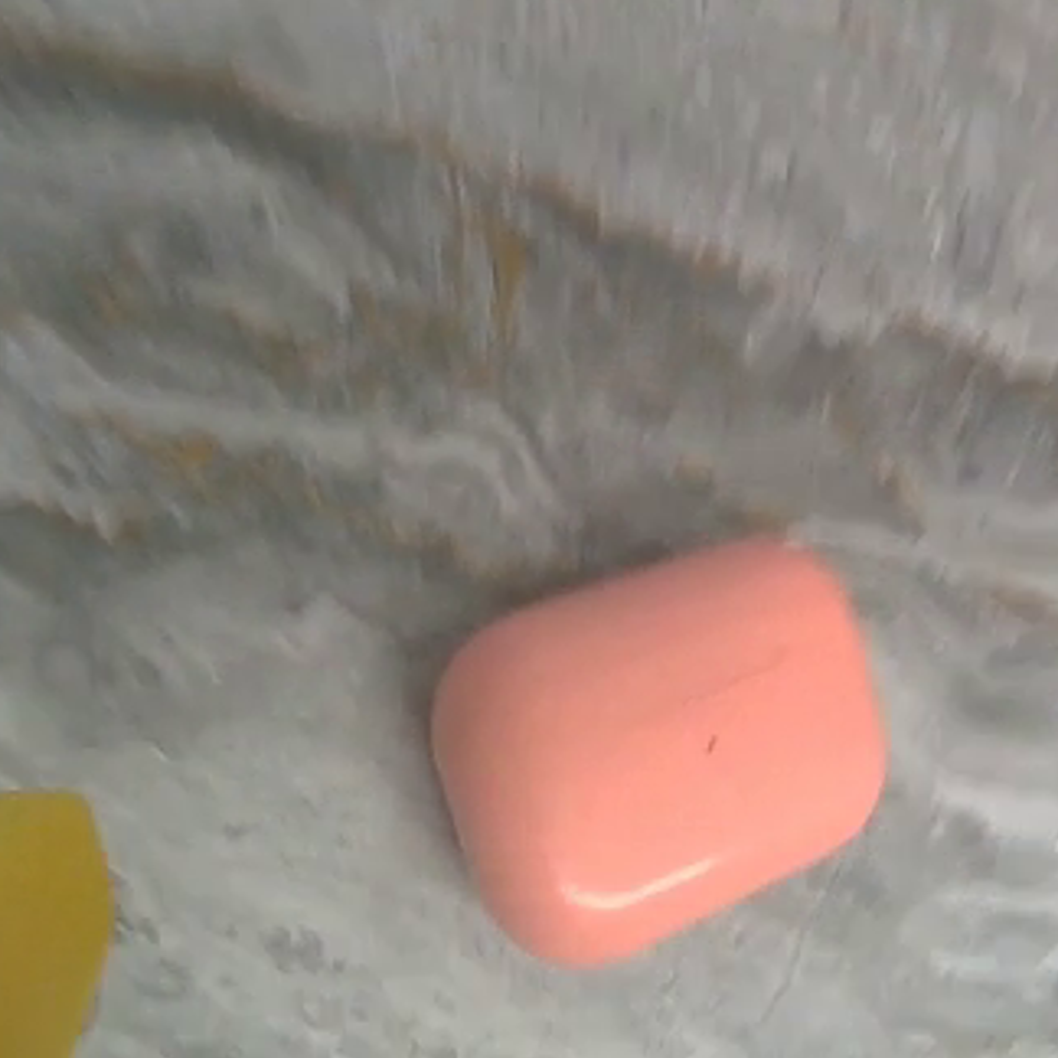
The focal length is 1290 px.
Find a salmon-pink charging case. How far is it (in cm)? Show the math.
Pixel: (661, 742)
Edges: (452, 822), (870, 682)
Size in pixels = √((870 − 452)² + (822 − 682)²) = 441 px
Actual size ≈ 5.7 cm
Distance from the camera = focal length × actual size / size in pixels = 1290 × 5.7 / 441 = 16.7 cm
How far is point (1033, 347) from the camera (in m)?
0.223
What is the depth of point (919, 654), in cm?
20.2
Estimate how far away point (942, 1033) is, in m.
0.194
